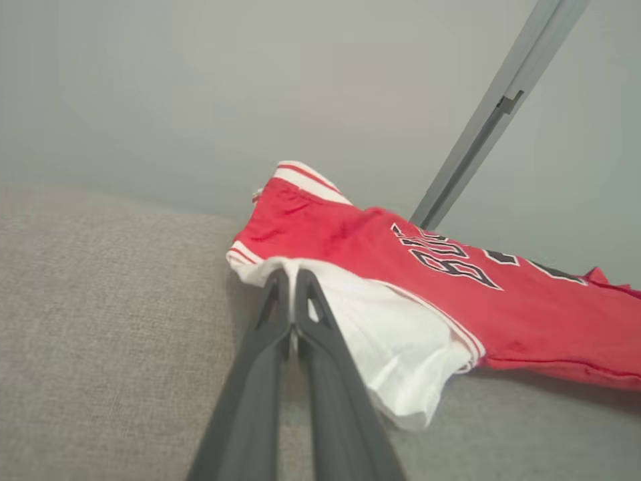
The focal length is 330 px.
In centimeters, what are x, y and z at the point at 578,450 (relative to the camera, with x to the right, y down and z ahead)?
(14.9, 12.1, 18.4)

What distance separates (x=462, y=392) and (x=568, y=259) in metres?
0.711

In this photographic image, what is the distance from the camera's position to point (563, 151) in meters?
0.573

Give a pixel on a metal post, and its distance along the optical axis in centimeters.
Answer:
[487, 127], 53.8 centimeters

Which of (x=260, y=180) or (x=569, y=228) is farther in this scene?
(x=569, y=228)

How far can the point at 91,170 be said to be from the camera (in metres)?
0.492

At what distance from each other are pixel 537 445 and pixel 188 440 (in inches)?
7.26

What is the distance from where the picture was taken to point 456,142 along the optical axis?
54.6cm

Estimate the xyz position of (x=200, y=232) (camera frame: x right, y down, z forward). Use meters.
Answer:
(-0.088, -0.006, 0.237)

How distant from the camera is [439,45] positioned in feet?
1.479

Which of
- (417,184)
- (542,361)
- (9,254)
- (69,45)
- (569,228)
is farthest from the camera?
(569,228)

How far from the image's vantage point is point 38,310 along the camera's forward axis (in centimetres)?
14.4

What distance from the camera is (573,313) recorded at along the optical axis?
0.772 ft

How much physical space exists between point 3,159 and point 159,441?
0.583 metres

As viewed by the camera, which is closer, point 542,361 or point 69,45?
point 542,361

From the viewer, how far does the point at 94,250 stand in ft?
0.612

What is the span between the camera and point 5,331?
13.0 centimetres

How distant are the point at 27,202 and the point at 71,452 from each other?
0.178 metres
